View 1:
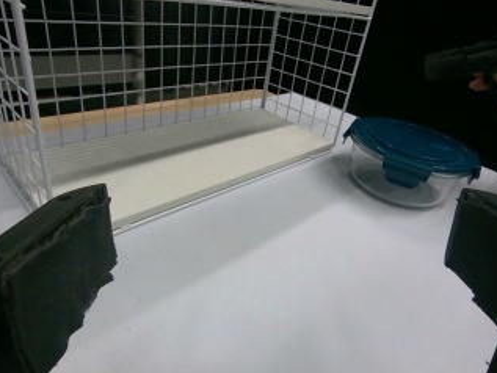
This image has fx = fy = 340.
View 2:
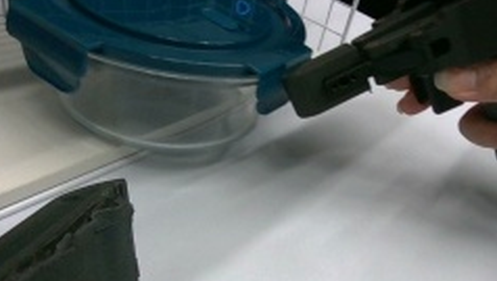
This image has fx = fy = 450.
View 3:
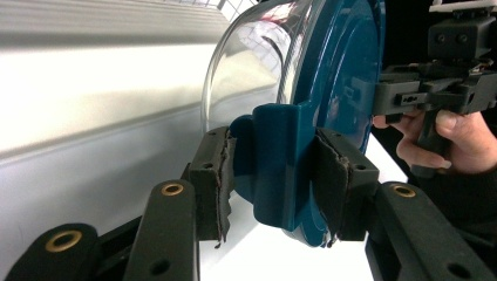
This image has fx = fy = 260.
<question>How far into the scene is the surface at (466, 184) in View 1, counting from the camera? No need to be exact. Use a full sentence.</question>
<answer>The depth of the surface at (466, 184) in View 1 is 19 inches.</answer>
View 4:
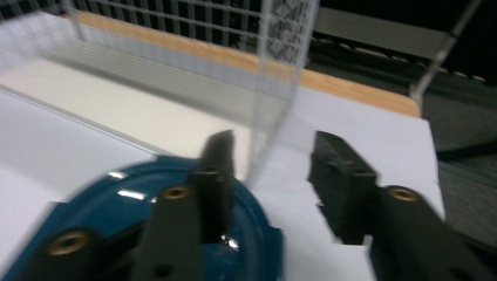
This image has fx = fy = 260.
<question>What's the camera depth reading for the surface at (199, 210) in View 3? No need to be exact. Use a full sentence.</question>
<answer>The distance from the camera to the surface at (199, 210) in View 3 comes out to 3 inches.</answer>
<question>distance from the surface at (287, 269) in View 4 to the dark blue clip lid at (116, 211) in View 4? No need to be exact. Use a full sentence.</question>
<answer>Going straight from the surface at (287, 269) in View 4 to the dark blue clip lid at (116, 211) in View 4 covers 6 inches.</answer>
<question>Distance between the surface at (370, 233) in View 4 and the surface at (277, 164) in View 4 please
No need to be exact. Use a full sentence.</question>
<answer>The surface at (277, 164) in View 4 lies at a distance from the surface at (370, 233) in View 4 of about 9 inches.</answer>
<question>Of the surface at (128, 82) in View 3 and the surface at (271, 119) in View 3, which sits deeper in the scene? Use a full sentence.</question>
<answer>Of the pair the surface at (128, 82) in View 3 and the surface at (271, 119) in View 3, the one farther out is the surface at (128, 82) in View 3.</answer>
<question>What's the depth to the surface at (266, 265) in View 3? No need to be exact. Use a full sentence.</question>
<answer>The depth at the surface at (266, 265) in View 3 is 8 inches.</answer>
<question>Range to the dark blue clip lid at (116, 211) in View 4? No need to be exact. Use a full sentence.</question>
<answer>The dark blue clip lid at (116, 211) in View 4 has a depth from the camera of 7 inches.</answer>
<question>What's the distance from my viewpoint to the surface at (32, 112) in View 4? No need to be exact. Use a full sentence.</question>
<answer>The z-distance from the camera to the surface at (32, 112) in View 4 is 13 inches.</answer>
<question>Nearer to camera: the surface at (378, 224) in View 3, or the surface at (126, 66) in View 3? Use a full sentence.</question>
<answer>When the surface at (378, 224) in View 3 and the surface at (126, 66) in View 3 are compared by distance to the camera, the closer is the surface at (378, 224) in View 3.</answer>
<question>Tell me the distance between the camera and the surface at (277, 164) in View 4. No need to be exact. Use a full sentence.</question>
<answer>The depth at the surface at (277, 164) in View 4 is 12 inches.</answer>
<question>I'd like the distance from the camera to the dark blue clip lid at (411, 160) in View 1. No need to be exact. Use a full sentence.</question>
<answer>The z-distance from the camera to the dark blue clip lid at (411, 160) in View 1 is 15 inches.</answer>
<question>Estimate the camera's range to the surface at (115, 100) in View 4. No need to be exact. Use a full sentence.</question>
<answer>The z-distance from the camera to the surface at (115, 100) in View 4 is 13 inches.</answer>
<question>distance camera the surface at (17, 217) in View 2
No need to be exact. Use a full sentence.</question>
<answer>The camera is separated from the surface at (17, 217) in View 2 by 9 inches.</answer>
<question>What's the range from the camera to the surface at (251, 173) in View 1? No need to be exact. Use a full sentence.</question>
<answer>The range from the camera to the surface at (251, 173) in View 1 is 16 inches.</answer>
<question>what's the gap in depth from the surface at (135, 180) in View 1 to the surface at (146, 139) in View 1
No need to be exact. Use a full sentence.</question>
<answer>The difference in camera distance, the surface at (146, 139) in View 1 minus the surface at (135, 180) in View 1, is 3 inches.</answer>
